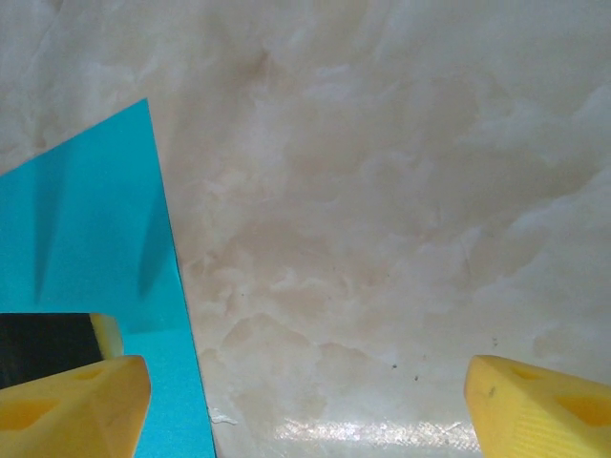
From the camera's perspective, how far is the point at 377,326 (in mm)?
135

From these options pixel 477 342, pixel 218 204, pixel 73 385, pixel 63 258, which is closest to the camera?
pixel 73 385

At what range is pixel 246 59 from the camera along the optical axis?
15.5cm

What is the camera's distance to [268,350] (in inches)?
6.14

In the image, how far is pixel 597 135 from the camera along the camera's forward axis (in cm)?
10.5

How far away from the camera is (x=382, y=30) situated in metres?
0.13

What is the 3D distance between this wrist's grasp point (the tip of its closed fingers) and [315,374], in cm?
5.7

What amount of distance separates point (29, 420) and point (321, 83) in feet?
0.42

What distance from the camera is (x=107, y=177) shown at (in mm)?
196

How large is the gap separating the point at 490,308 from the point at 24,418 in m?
0.12

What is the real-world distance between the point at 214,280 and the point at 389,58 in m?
0.11

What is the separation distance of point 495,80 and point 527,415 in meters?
0.10

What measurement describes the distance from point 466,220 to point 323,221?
0.05 meters

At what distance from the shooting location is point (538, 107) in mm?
111

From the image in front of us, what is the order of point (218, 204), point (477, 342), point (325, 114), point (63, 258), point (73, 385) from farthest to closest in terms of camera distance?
1. point (63, 258)
2. point (218, 204)
3. point (325, 114)
4. point (477, 342)
5. point (73, 385)

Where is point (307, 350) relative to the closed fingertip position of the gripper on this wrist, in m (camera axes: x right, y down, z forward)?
(0.000, 0.011, 0.055)

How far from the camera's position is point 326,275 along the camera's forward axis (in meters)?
0.14

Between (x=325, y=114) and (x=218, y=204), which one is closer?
(x=325, y=114)

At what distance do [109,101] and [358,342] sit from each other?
0.562 feet

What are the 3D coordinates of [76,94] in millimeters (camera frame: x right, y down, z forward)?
(-126, -76, 204)

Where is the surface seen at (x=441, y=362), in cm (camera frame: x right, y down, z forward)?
(4.6, 4.3, 12.6)

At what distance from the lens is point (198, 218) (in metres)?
0.17

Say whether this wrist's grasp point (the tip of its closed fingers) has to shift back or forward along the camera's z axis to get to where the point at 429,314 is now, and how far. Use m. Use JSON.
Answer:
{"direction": "forward", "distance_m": 0.034}

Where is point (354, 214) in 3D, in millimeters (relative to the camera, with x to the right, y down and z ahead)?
(18, -7, 137)

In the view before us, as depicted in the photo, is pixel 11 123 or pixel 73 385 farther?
pixel 11 123

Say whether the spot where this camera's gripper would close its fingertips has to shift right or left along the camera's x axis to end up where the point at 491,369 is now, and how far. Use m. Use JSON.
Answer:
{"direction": "right", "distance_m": 0.040}

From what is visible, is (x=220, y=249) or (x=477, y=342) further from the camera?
(x=220, y=249)
